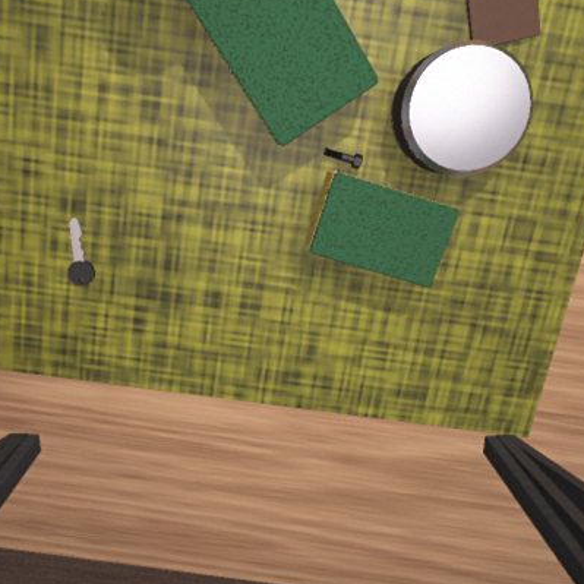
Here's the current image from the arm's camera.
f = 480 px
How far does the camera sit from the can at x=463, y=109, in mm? 301 millimeters
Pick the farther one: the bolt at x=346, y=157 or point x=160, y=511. point x=160, y=511
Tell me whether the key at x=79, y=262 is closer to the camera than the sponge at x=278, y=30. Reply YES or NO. NO
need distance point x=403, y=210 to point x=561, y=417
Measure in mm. 239 millimeters
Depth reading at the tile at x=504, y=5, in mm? 312 millimeters
